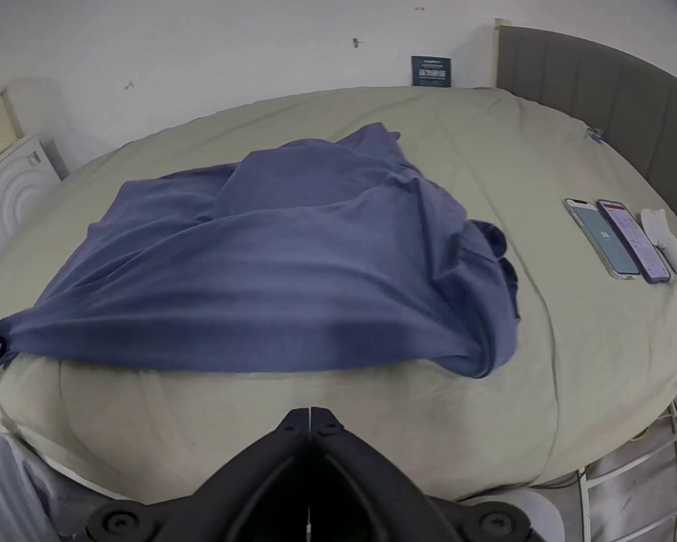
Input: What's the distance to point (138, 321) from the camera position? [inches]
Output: About 7.7 in
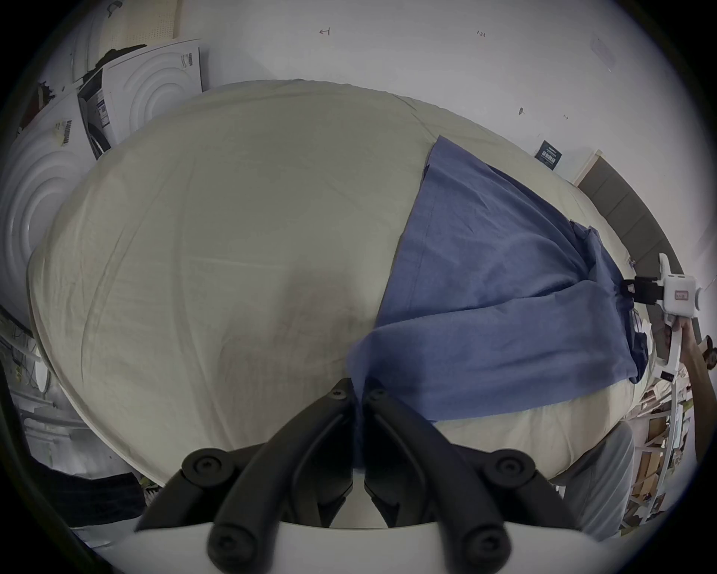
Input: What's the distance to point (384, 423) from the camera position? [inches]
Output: About 2.7 in
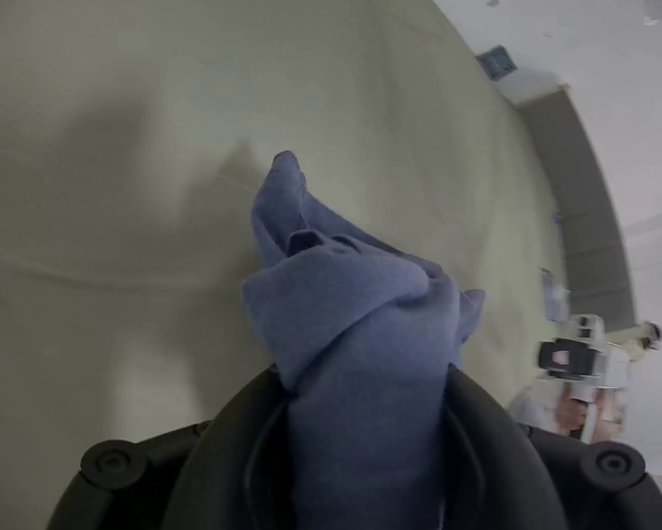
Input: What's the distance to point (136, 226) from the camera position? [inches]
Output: About 4.9 in
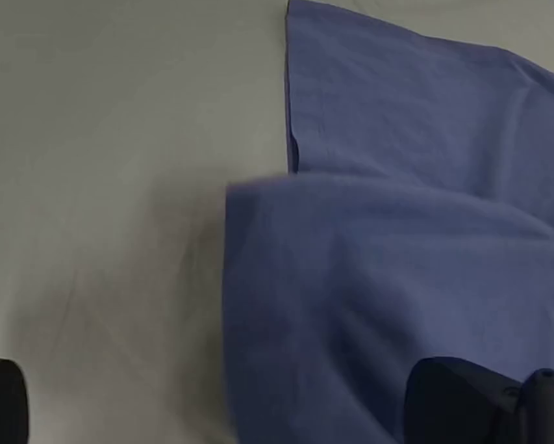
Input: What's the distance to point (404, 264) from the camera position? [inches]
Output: About 6.7 in
